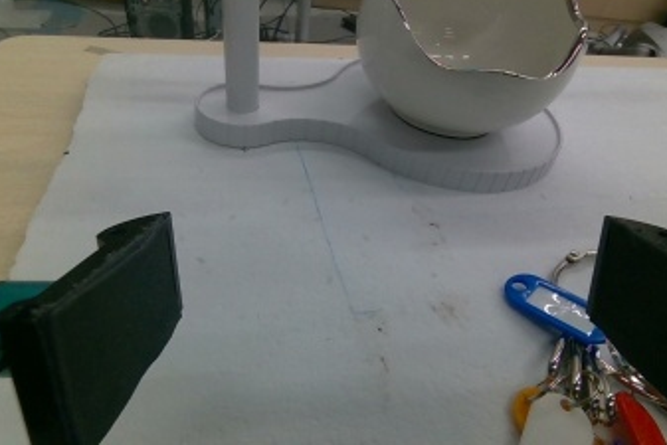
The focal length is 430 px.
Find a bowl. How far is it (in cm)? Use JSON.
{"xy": [472, 34], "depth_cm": 30.7}
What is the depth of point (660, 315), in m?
0.077
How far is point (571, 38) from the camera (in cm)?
25.1
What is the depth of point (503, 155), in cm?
27.1
